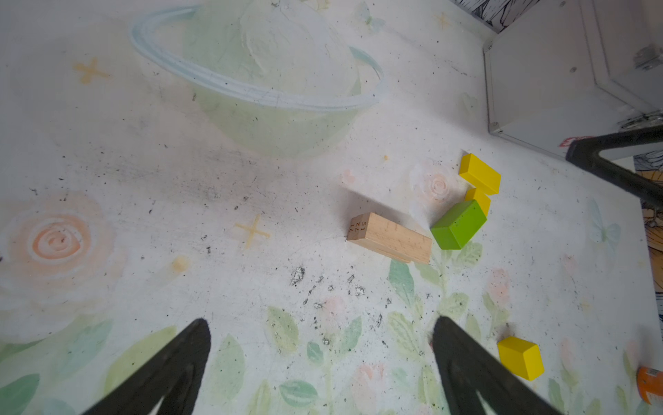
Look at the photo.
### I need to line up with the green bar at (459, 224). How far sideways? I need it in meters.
0.164 m to the right, roughly.

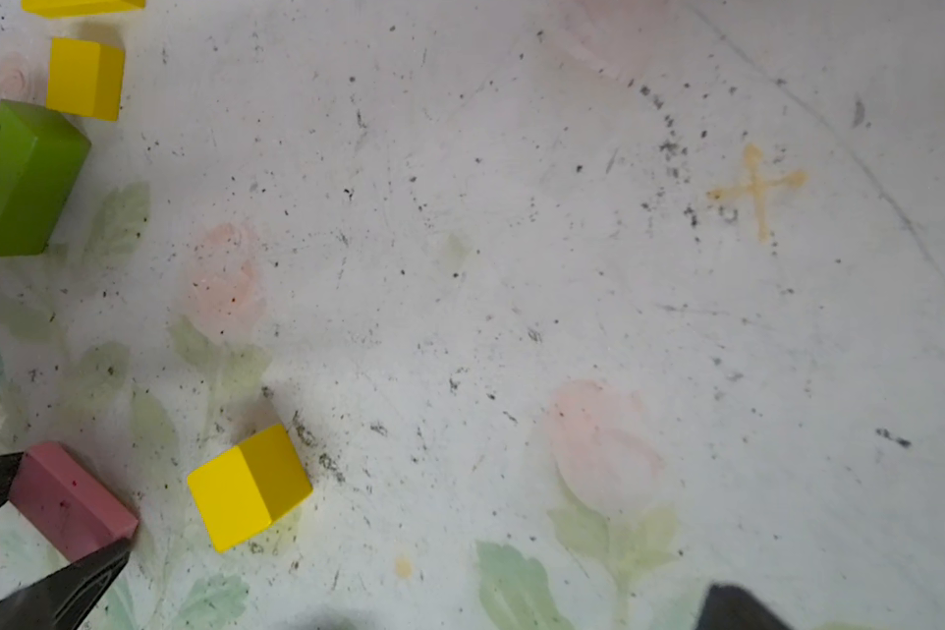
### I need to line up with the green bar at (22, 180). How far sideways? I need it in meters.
0.152 m to the left, roughly.

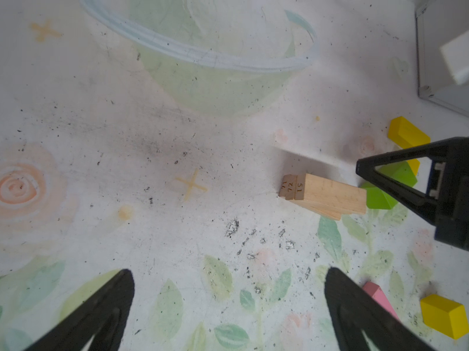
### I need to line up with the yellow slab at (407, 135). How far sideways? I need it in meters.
0.252 m to the right, roughly.

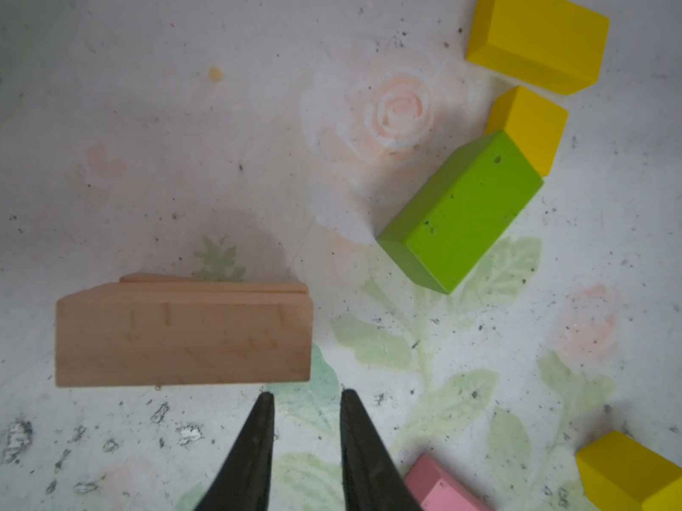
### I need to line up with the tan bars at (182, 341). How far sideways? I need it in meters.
0.037 m to the left, roughly.

